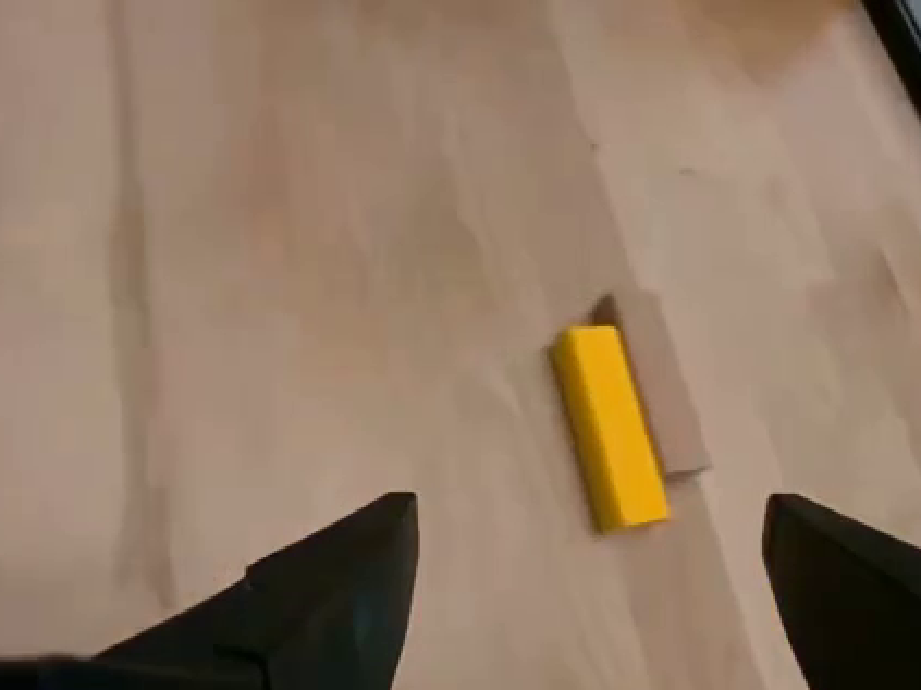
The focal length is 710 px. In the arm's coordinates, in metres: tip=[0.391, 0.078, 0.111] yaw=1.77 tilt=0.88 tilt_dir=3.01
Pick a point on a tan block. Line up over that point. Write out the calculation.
Tan block: at (660, 414)
Where the gripper would land: (415, 623)
Gap right in the image ≈ 0.086 m
Gap up in the image ≈ 0.079 m
Image right, in the arm's axes = (cos(yaw), sin(yaw)) = (cos(1.77), sin(1.77)) = (-0.198, 0.980)
Image up, in the arm's axes = (-sin(yaw), cos(yaw)) = (-0.980, -0.198)
Move = gap right × image right + gap up × image up = 0.086 × (-0.198, 0.980) + 0.079 × (-0.980, -0.198) = (-0.094, 0.069) m
Target = tip + move = (0.391, 0.078) + (-0.094, 0.069) = (0.297, 0.147) m
Length of the move = √((-0.094)² + 0.069²) = 0.117 m
Already lined up (within 0.02 m)? 0.117 ≥ 0.02, so no
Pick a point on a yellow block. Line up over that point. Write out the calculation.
Yellow block: at (608, 427)
Where the gripper would land: (415, 623)
Gap right in the image ≈ 0.062 m
Gap up in the image ≈ 0.069 m
Image right, in the arm's axes = (cos(yaw), sin(yaw)) = (cos(1.77), sin(1.77)) = (-0.198, 0.980)
Image up, in the arm's axes = (-sin(yaw), cos(yaw)) = (-0.980, -0.198)
Move = gap right × image right + gap up × image up = 0.062 × (-0.198, 0.980) + 0.069 × (-0.980, -0.198) = (-0.080, 0.047) m
Target = tip + move = (0.391, 0.078) + (-0.080, 0.047) = (0.311, 0.125) m
Length of the move = √((-0.080)² + 0.047²) = 0.093 m
Already lined up (within 0.02 m)? 0.093 ≥ 0.02, so no
